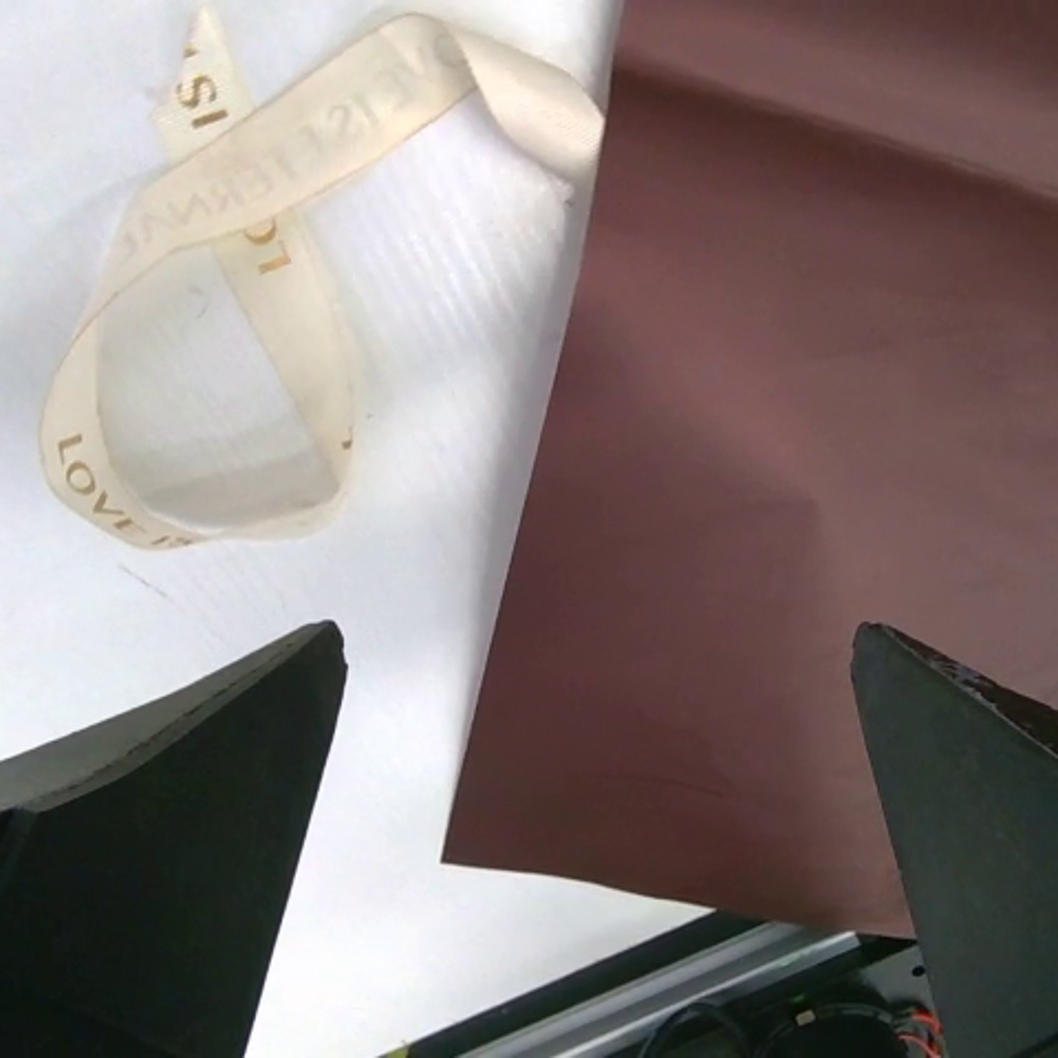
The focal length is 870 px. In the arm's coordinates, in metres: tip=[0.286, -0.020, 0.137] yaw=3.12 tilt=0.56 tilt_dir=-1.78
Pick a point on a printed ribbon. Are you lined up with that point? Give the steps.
Printed ribbon: pixel (250, 166)
Spot straight below the gripper: (555, 467)
Offset right in the image ≈ -0.078 m
Offset up in the image ≈ 0.083 m
Image right, in the arm's axes = (cos(yaw), sin(yaw)) = (cos(3.12), sin(3.12)) = (-1.000, 0.022)
Image up, in the arm's axes = (-sin(yaw), cos(yaw)) = (-0.022, -1.000)
Move = offset right * image right + offset up * image up = -0.078 * (-1.000, 0.022) + 0.083 * (-0.022, -1.000) = (0.076, -0.085) m
Target = tip + move = (0.286, -0.020) + (0.076, -0.085) = (0.362, -0.105) m
Length of the move = sqrt(0.076^2 + (-0.085)^2) = 0.114 m
Lined up (within 0.02 m)? 0.114 >= 0.02, so no
